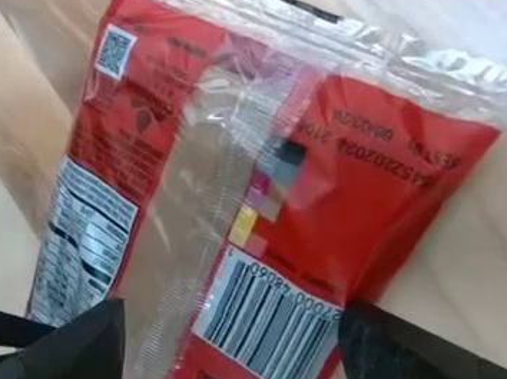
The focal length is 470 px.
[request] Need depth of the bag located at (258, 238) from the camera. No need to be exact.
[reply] About 4 in
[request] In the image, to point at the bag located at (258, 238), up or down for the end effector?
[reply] Up
